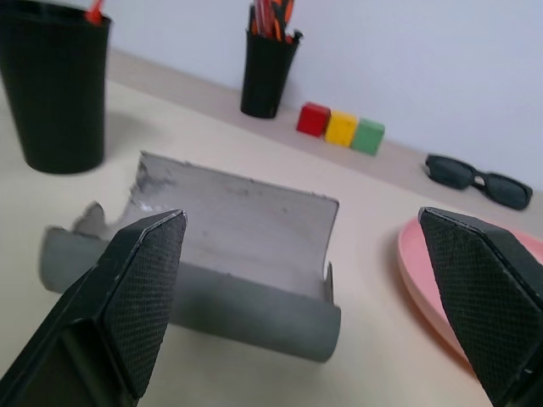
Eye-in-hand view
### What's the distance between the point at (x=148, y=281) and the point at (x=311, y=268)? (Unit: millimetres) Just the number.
168

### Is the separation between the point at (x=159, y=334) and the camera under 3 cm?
No.

